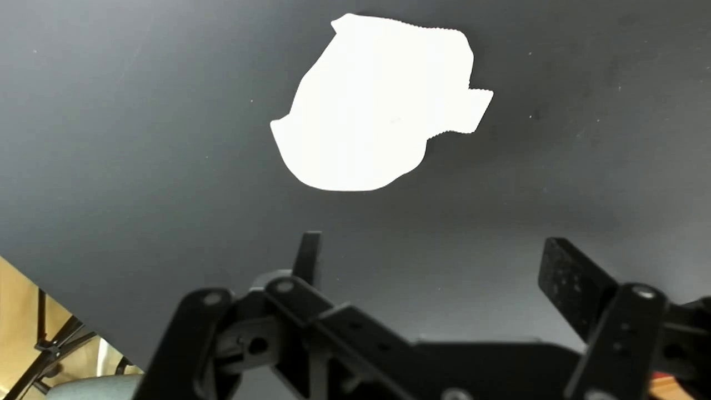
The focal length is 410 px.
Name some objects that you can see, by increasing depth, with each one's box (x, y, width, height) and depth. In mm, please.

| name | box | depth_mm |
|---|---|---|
| white candy wrapper | [271, 14, 222, 177] | 305 |
| black metal tripod | [4, 289, 92, 111] | 1072 |

